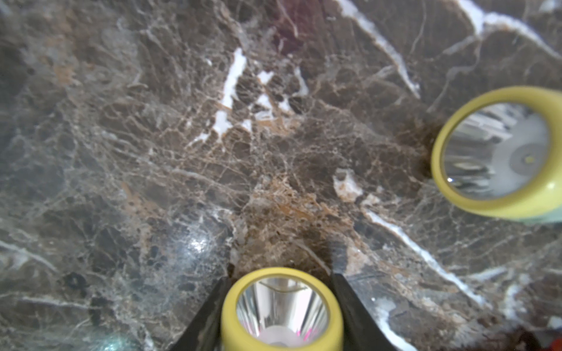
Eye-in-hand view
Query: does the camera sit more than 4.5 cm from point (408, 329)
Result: yes
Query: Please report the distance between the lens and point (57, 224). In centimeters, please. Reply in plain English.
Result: Depth: 9.1 cm.
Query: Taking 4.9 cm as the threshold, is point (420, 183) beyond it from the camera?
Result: yes
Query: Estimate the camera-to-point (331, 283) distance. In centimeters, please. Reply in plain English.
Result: About 8.9 cm from the camera.
